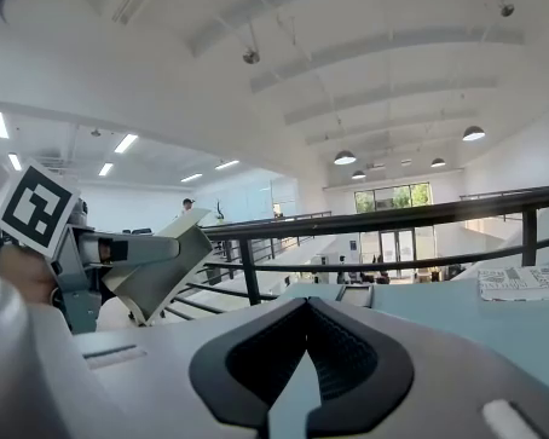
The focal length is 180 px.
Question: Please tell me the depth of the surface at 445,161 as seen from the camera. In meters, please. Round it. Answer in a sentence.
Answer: The surface at 445,161 has a depth from the camera of 4.21 m.

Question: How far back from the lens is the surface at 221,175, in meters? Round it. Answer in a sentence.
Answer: Relative to the camera, the surface at 221,175 sits at a depth of 5.77 m.

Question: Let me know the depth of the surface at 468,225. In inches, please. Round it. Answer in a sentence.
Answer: In this image, the depth of the surface at 468,225 is roughly 153 in.

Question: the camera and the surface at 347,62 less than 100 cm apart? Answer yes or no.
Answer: No.

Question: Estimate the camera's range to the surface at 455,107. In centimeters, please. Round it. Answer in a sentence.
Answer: Looking through the camera, the surface at 455,107 is about 274 cm away.

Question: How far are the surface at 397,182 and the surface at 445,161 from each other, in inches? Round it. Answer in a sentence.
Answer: A straight line from the surface at 397,182 to the surface at 445,161 would be 74 in long.

